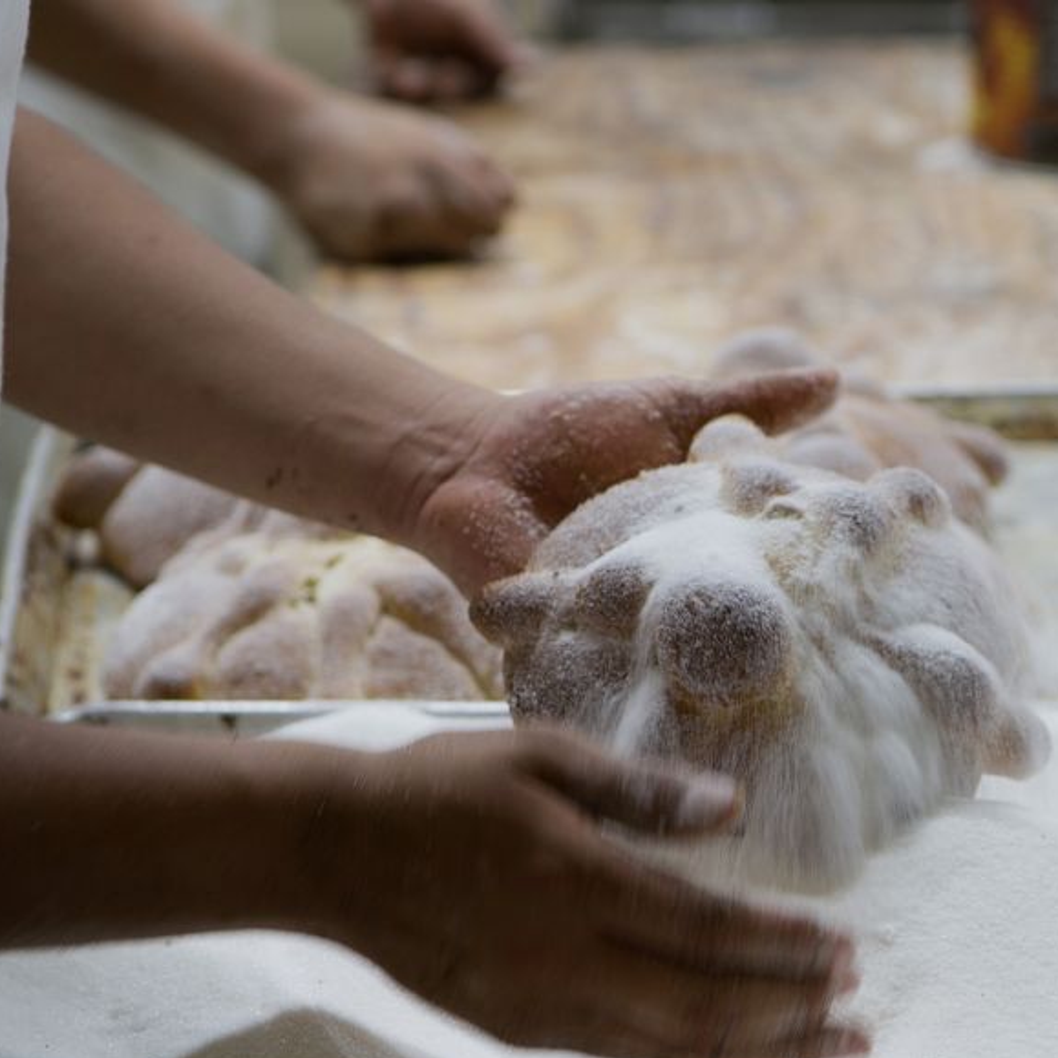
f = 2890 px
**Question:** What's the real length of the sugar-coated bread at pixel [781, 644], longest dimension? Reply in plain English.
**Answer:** The span of the sugar-coated bread at pixel [781, 644] along its longest direction is 180 mm.

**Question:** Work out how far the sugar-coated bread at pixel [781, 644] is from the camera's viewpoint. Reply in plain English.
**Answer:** In camera coordinates, the sugar-coated bread at pixel [781, 644] has a depth of 886 mm.

